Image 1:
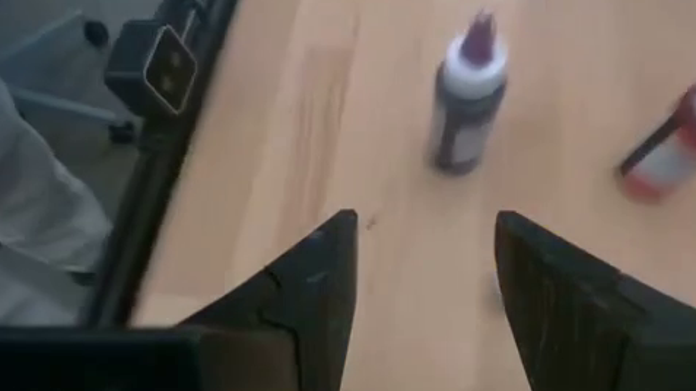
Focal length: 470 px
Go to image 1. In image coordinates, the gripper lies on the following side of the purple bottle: left.
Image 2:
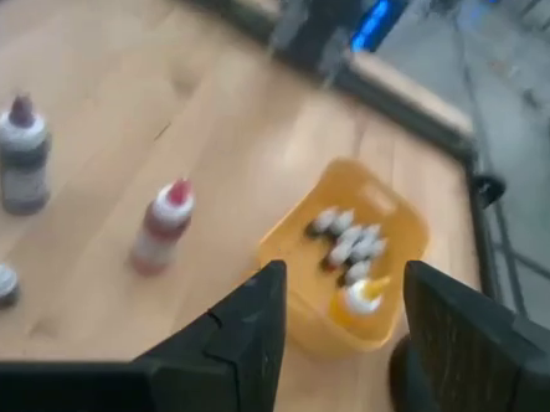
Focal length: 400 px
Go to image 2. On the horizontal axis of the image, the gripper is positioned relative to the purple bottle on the right.
